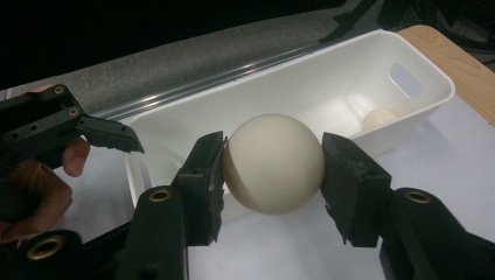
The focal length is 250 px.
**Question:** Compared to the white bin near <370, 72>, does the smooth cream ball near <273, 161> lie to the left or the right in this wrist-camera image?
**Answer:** left

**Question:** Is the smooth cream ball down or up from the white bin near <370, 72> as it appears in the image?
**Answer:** down

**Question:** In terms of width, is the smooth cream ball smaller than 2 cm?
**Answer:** no

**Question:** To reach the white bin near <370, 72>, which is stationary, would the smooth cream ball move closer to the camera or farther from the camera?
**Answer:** farther

